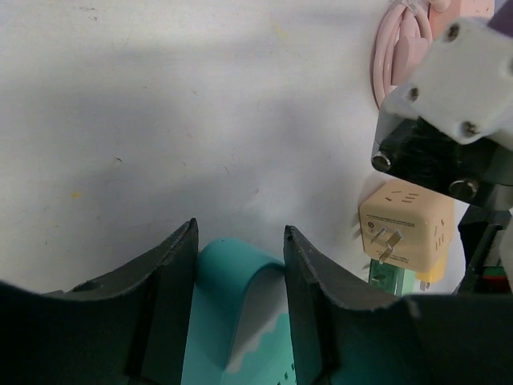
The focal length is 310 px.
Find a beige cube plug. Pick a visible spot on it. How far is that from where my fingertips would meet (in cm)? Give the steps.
Where the fingertips would meet: at (242, 231), depth ≈ 14.9 cm
Beige cube plug: at (406, 220), depth ≈ 23.6 cm
Ahead = object depth - fingertip depth = 23.6 - 14.9 = 8.7 cm
Right of the fingertips ≈ 12.0 cm
Down from the fingertips ≈ 0.2 cm
Straight-line distance = √(ahead² + right² + down²) = √(8.7² + 12.0² + 0.2²) = 14.8 cm
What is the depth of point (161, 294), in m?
0.086
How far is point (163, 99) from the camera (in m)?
0.143
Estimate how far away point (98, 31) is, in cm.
12.2
